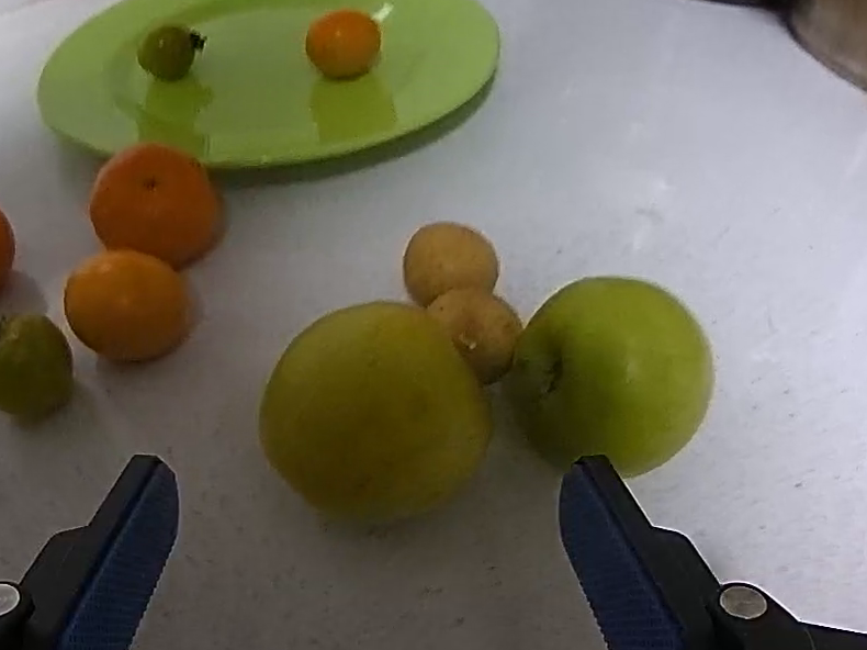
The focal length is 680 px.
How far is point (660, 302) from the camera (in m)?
0.143
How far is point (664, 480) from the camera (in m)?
0.161
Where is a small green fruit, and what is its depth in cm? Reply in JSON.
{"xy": [26, 359], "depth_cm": 16.5}
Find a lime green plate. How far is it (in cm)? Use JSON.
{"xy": [251, 107], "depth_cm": 28.2}
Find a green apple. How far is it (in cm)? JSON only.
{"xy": [611, 369], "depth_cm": 13.6}
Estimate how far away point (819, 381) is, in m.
0.179
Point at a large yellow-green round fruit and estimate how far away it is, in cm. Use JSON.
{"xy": [373, 414], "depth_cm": 12.9}
